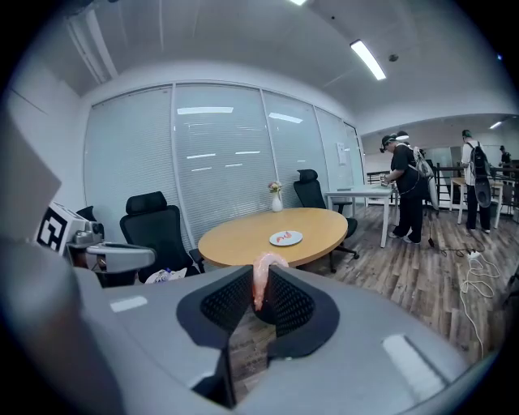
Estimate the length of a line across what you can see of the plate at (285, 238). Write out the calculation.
Physical span ≈ 15.2 cm
Opposite edges: (269, 238), (302, 238)
Span in the image = 302 − 269 = 33 px
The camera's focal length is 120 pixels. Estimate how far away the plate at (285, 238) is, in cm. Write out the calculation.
Distance = focal length × physical span ÷ span in the image = 120 × 15.2 ÷ 33 = 55.3 cm
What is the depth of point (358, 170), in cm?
260.4
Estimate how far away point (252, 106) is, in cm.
130.9
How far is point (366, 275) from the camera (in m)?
0.907
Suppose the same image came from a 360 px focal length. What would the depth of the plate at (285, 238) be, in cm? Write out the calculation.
Distance = focal length × physical span ÷ span in the image = 360 × 15.2 ÷ 33 = 165.8 cm
